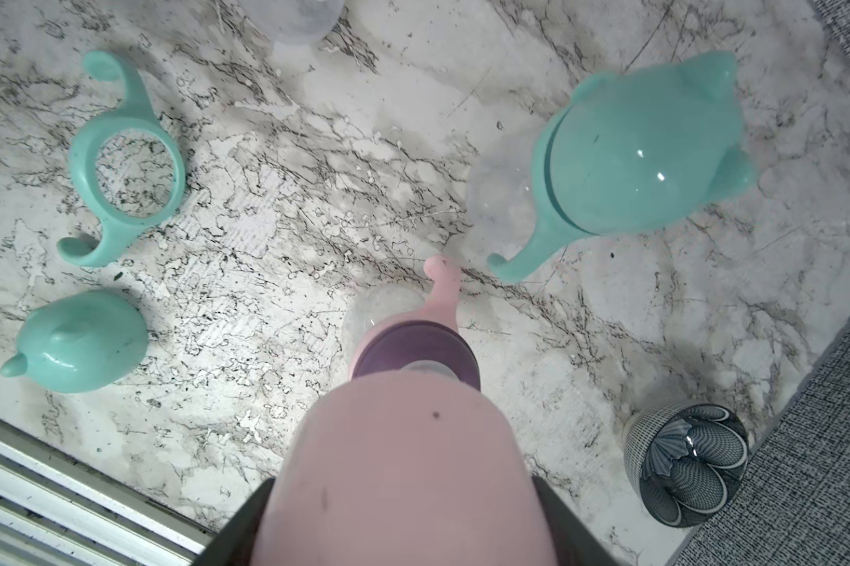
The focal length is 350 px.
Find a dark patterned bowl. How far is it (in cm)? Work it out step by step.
Pixel: (684, 464)
Opposite edges: (627, 476), (750, 454)
Span in the image = sqrt((750 - 627)^2 + (476 - 454)^2) = 125 px
Actual span ≈ 11.9 cm
Distance = focal length * actual span / span in the image = 350 * 11.9 / 125 = 33.3 cm
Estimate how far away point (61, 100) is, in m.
0.249
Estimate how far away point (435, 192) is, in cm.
30.4
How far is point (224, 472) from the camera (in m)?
0.304
